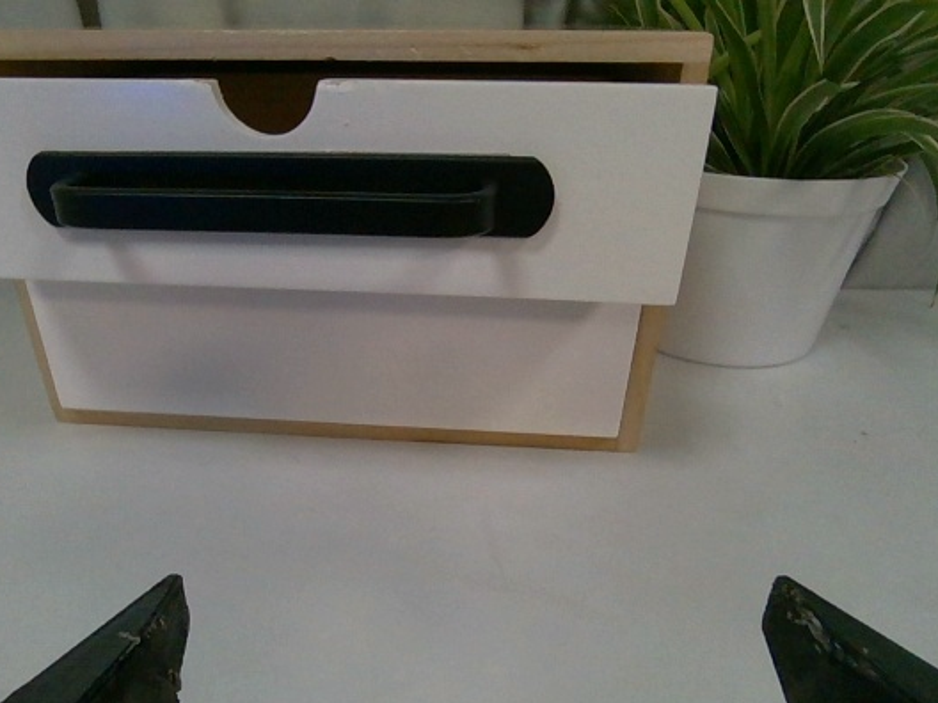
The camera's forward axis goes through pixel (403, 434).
What are the coordinates, in centimeters, of the black bar handle in a camera-centered frame with axes x right, y down, z forward?
Answer:
[-6.6, -9.3, 27.1]
Where in 3D space is the potted plant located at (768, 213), relative to the camera? Use the camera axes x right, y down, z forward and give the answer in centimeters.
Answer:
[22.0, -13.4, 42.4]
